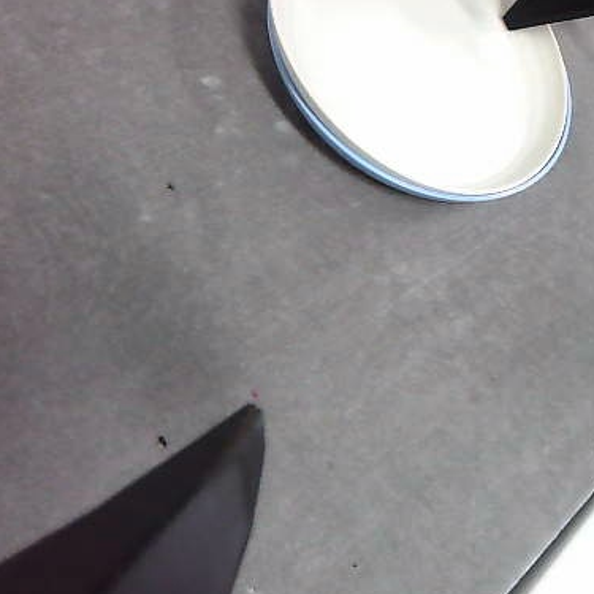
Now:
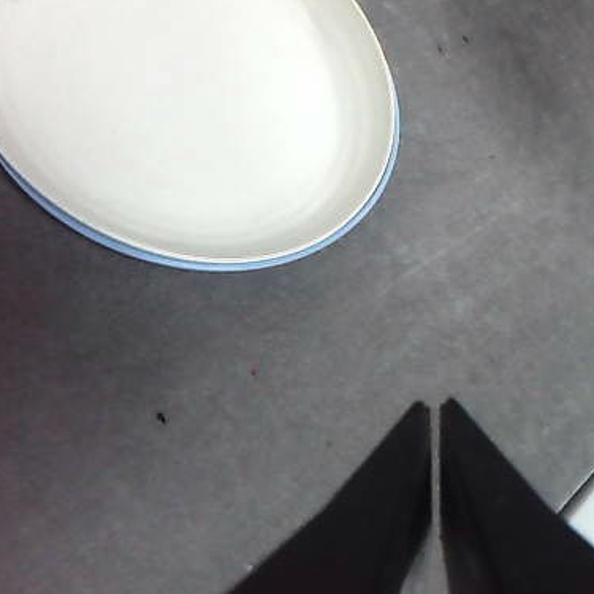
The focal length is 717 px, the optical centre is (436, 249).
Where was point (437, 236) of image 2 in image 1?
[437, 255]
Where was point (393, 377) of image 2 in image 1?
[394, 397]
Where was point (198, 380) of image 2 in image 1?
[199, 403]
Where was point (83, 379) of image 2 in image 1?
[84, 404]
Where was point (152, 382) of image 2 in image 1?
[153, 406]
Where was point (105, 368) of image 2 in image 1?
[106, 392]
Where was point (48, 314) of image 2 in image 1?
[49, 339]
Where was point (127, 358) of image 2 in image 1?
[128, 382]
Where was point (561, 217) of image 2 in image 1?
[559, 235]
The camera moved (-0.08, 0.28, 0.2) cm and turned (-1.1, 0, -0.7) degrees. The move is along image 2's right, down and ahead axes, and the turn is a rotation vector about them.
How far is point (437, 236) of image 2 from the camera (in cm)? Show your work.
Same point in image 1: (437, 255)
Lens distortion: small
Without the rotation = (437, 255) rotated by (1.1, 0, 0.7) degrees = (437, 241)
Disparity in y = 241 - 236 = 5 px, too small to triangulate
Depth ≈ 40.5 cm
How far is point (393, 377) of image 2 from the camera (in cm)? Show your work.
Same point in image 1: (394, 397)
Lens distortion: small
Without the rotation = (394, 397) rotated by (1.1, 0, 0.7) degrees = (392, 382)
Disparity in y = 382 - 377 = 5 px, too small to triangulate
Depth ≈ 36.0 cm
